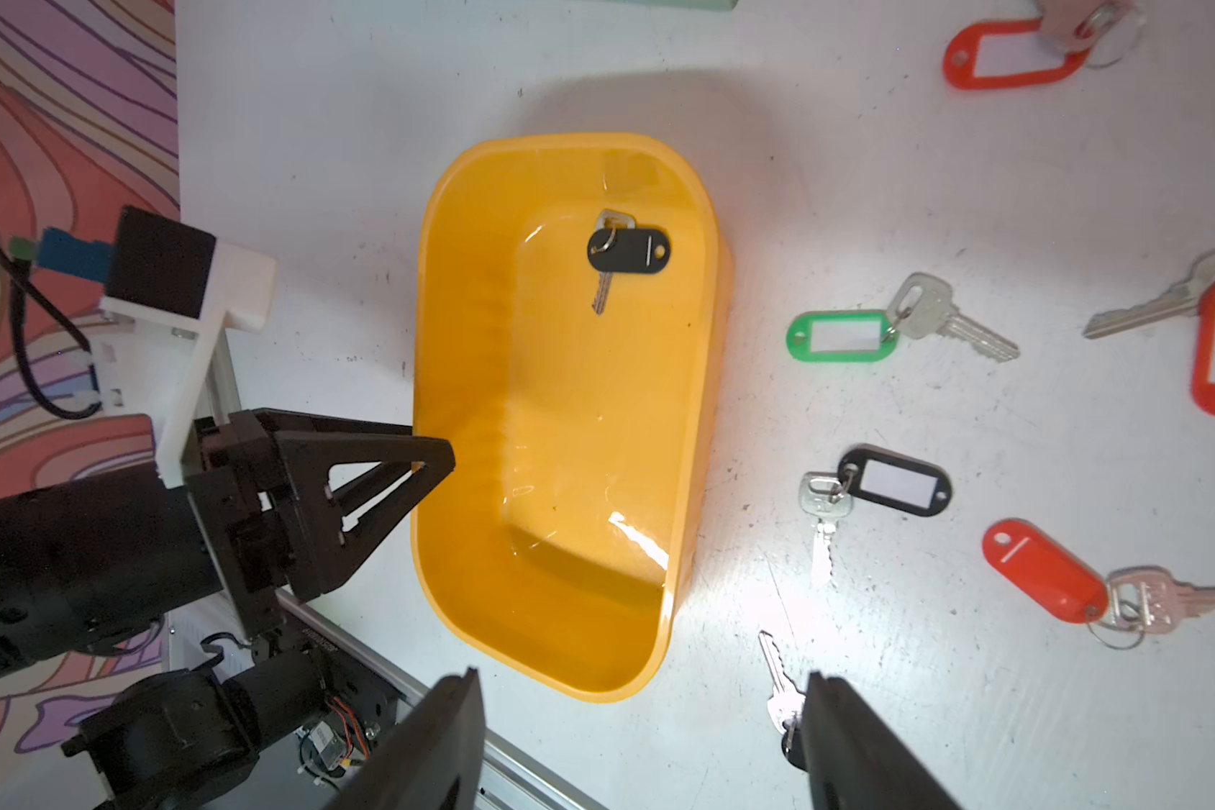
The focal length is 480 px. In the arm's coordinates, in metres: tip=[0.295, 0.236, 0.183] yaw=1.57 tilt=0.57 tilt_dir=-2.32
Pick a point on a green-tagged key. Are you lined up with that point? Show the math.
Green-tagged key: pixel (829, 337)
Going straight down, the gripper lands at: (794, 507)
Gap right in the picture ≈ 0.015 m
Gap up in the picture ≈ 0.081 m
Picture right, in the arm's axes = (cos(yaw), sin(yaw)) = (cos(1.57), sin(1.57)) = (0.001, 1.000)
Picture up, in the arm's axes = (-sin(yaw), cos(yaw)) = (-1.000, 0.001)
Move = gap right × picture right + gap up × picture up = 0.015 × (0.001, 1.000) + 0.081 × (-1.000, 0.001) = (-0.081, 0.015) m
New position = tip + move = (0.295, 0.236) + (-0.081, 0.015) = (0.214, 0.251) m
Distance to move = √((-0.081)² + 0.015²) = 0.082 m
Lined up (within 0.02 m)? 0.082 ≥ 0.02, so no
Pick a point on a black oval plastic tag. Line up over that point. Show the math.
Black oval plastic tag: pixel (883, 478)
Going straight down, the gripper lands at: (794, 507)
Gap right in the picture ≈ 0.041 m
Gap up in the picture ≈ 0.018 m
Picture right, in the arm's axes = (cos(yaw), sin(yaw)) = (cos(1.57), sin(1.57)) = (0.001, 1.000)
Picture up, in the arm's axes = (-sin(yaw), cos(yaw)) = (-1.000, 0.001)
Move = gap right × picture right + gap up × picture up = 0.041 × (0.001, 1.000) + 0.018 × (-1.000, 0.001) = (-0.018, 0.041) m
New position = tip + move = (0.295, 0.236) + (-0.018, 0.041) = (0.277, 0.277) m
Distance to move = √((-0.018)² + 0.041²) = 0.045 m
Lined up before the move (within 0.02 m)? 0.045 ≥ 0.02, so no
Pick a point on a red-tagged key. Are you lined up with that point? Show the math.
Red-tagged key: pixel (1026, 555)
Going straight down, the gripper lands at: (794, 507)
Gap right in the picture ≈ 0.100 m
Gap up in the picture ≈ -0.009 m
Picture right, in the arm's axes = (cos(yaw), sin(yaw)) = (cos(1.57), sin(1.57)) = (0.001, 1.000)
Picture up, in the arm's axes = (-sin(yaw), cos(yaw)) = (-1.000, 0.001)
Move = gap right × picture right + gap up × picture up = 0.100 × (0.001, 1.000) + (-0.009) × (-1.000, 0.001) = (0.009, 0.100) m
New position = tip + move = (0.295, 0.236) + (0.009, 0.100) = (0.304, 0.336) m
Distance to move = √(0.009² + 0.100²) = 0.100 m
Lined up (within 0.02 m)? 0.100 ≥ 0.02, so no
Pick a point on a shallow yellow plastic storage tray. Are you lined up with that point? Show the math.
Shallow yellow plastic storage tray: pixel (570, 403)
Going straight down, the gripper lands at: (794, 507)
Gap right in the picture ≈ -0.136 m
Gap up in the picture ≈ 0.048 m
Picture right, in the arm's axes = (cos(yaw), sin(yaw)) = (cos(1.57), sin(1.57)) = (0.001, 1.000)
Picture up, in the arm's axes = (-sin(yaw), cos(yaw)) = (-1.000, 0.001)
Move = gap right × picture right + gap up × picture up = -0.136 × (0.001, 1.000) + 0.048 × (-1.000, 0.001) = (-0.048, -0.136) m
New position = tip + move = (0.295, 0.236) + (-0.048, -0.136) = (0.247, 0.100) m
Distance to move = √((-0.048)² + (-0.136)²) = 0.144 m
Lined up (within 0.02 m)? 0.144 ≥ 0.02, so no
